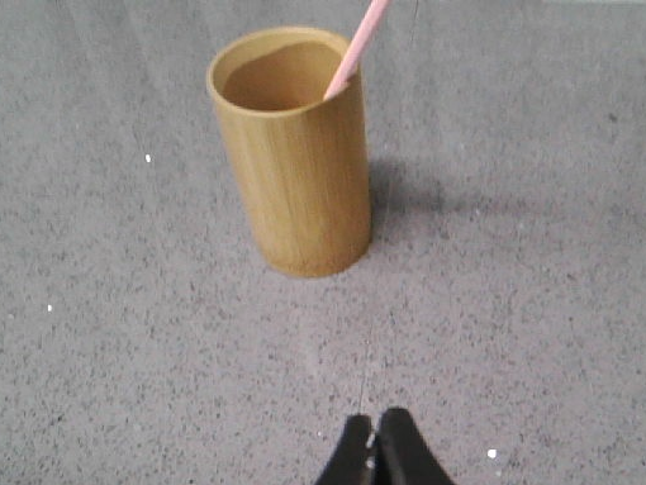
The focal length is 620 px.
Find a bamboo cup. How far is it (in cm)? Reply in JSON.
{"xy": [295, 146], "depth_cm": 31.2}
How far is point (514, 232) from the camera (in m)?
0.420
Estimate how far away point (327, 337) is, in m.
0.374
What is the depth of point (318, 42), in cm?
34.4
